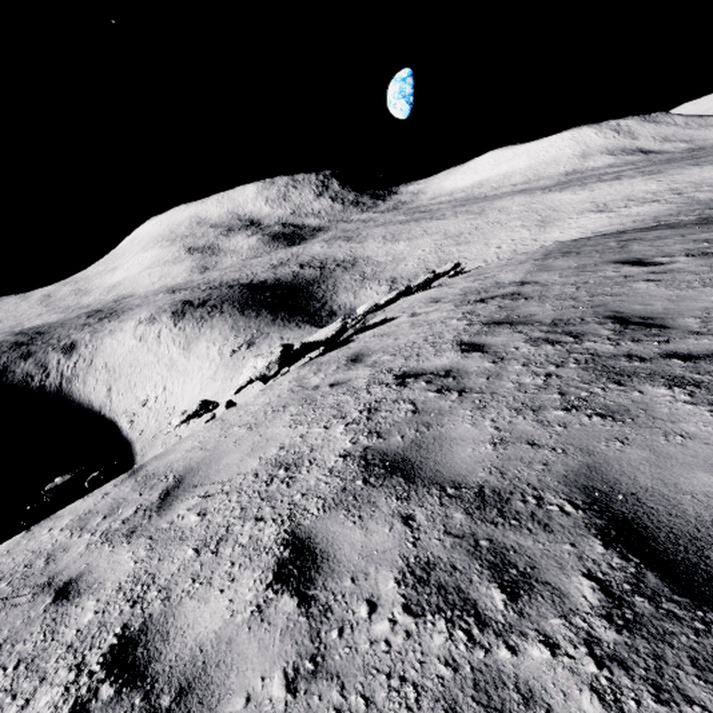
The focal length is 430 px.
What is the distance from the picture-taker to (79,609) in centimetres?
282

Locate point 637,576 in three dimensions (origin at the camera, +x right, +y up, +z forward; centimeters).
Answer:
(135, -106, 208)

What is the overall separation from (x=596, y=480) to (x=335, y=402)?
10.8 ft

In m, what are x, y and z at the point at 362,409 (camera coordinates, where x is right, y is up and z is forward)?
(0.06, -0.62, 4.91)

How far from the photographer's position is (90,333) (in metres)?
75.0

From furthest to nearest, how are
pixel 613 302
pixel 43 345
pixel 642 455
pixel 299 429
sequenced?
pixel 43 345
pixel 613 302
pixel 299 429
pixel 642 455

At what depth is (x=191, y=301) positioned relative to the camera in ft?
255

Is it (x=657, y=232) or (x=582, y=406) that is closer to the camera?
(x=582, y=406)

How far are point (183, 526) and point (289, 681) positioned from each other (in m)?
2.03

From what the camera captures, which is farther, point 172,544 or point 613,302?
point 613,302

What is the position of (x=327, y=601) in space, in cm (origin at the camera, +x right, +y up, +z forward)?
(-16, -135, 227)

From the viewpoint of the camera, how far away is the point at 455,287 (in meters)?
12.0

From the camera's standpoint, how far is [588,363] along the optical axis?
15.1ft

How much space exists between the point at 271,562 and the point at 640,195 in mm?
89539

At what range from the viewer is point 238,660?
2.02 metres

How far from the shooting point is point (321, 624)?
214 centimetres

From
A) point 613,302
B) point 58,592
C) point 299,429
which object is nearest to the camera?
point 58,592

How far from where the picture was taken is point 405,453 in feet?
11.9

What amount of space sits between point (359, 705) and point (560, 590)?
3.57ft

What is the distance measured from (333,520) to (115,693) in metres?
1.51

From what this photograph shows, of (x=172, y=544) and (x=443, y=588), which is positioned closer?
(x=443, y=588)

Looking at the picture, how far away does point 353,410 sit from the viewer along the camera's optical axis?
16.3 ft

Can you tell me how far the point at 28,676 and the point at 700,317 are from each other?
6984 mm
